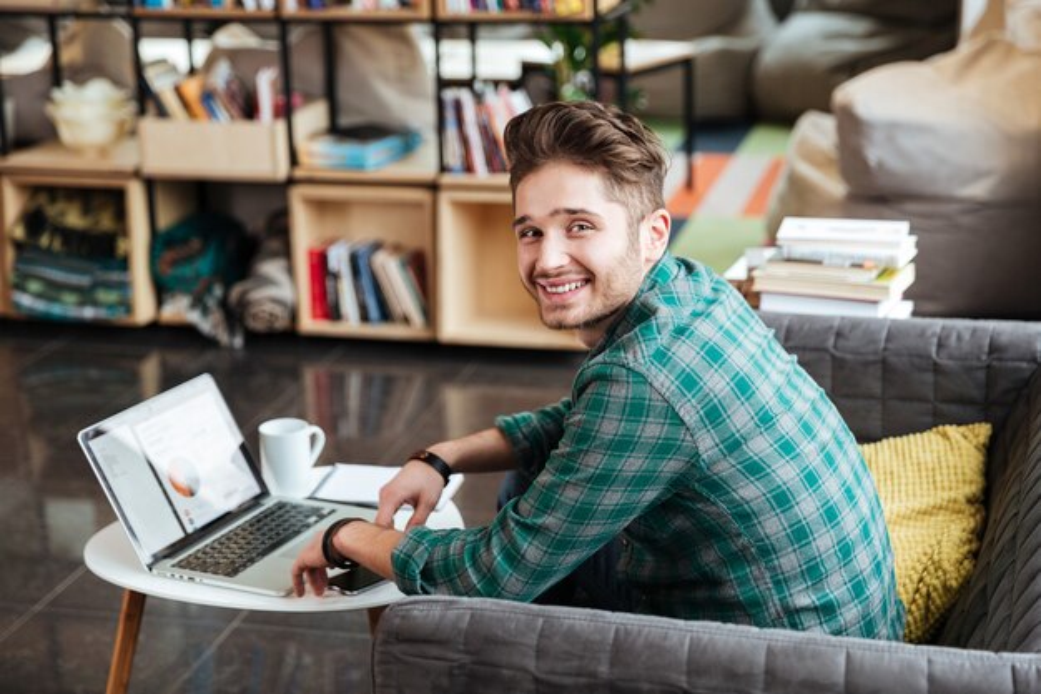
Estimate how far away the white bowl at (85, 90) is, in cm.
494.1
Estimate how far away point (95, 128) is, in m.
4.926
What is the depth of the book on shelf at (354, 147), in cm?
472.7
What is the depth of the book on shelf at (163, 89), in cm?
478.5
